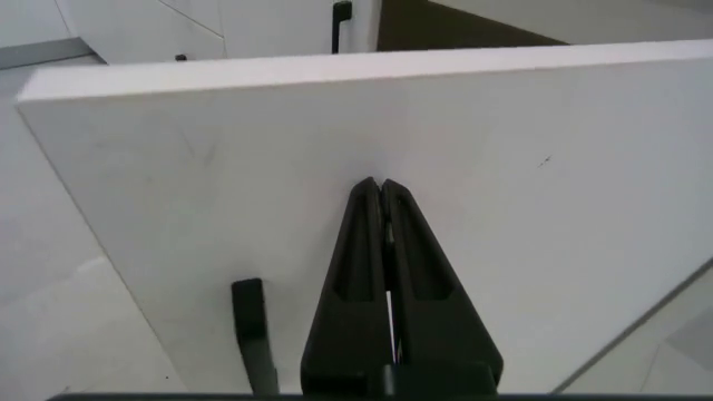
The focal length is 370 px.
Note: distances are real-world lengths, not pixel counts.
Prompt: how far away is the spot at pixel (x=308, y=40) from the spot at pixel (x=487, y=26)
Tell me briefly.
Response: Estimated: 12.1 in.

Prompt: How far back from the lens is the spot at pixel (x=138, y=379)? Tell me briefly.
Response: Roughly 28.2 in from the viewpoint.

Prompt: Depth to the spot at pixel (x=467, y=22), please. Tell me briefly.
Response: Around 13.6 in.

Prompt: In this picture, how far from the camera is the spot at pixel (x=487, y=26)? Tell me briefly.
Response: Roughly 13.2 in from the viewpoint.

Prompt: Tell me the distance from the viewpoint to the spot at pixel (x=84, y=379). Tell me briefly.
Response: Estimated at 27.8 in.

Prompt: Compute the depth of the spot at pixel (x=81, y=269) in camera coordinates. Tell me briefly.
Response: Roughly 35.4 in from the viewpoint.

Prompt: Which one is farther, camera-wise: the spot at pixel (x=308, y=40) or the spot at pixel (x=110, y=316)? Answer in a sentence.
Response: My answer is the spot at pixel (x=110, y=316).

